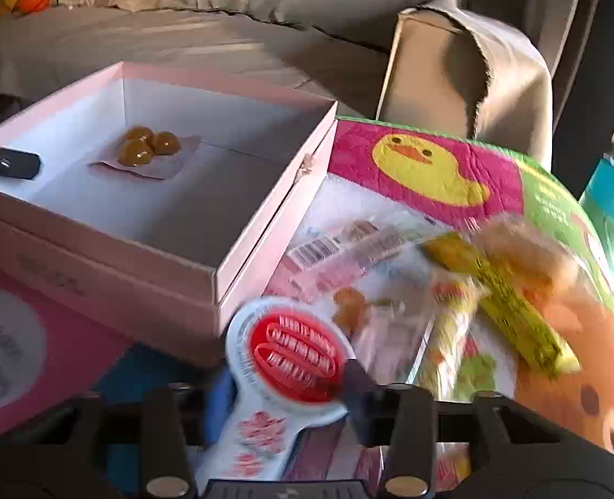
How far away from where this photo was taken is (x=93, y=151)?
308mm

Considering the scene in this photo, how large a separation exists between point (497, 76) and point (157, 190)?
1.627ft

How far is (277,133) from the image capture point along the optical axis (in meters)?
0.32

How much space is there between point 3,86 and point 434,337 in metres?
1.36

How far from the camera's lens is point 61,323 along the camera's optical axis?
0.19m

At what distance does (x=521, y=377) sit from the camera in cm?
20.9

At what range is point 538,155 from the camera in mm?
532

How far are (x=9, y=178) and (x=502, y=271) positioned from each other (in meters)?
0.34

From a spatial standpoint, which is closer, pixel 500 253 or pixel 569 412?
pixel 569 412

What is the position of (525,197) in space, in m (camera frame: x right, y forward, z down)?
(0.228, 0.377, -0.056)

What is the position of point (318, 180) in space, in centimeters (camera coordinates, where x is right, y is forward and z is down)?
(0.9, 29.7, -5.1)

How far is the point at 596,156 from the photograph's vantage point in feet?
3.08

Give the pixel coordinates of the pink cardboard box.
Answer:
(151,253)

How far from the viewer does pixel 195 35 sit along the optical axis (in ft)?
2.94

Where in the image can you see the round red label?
(290,367)

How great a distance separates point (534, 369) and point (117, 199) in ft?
0.99

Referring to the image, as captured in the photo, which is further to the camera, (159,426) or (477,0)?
(477,0)

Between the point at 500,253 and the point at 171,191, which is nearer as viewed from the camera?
the point at 500,253

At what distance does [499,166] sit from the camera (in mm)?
425
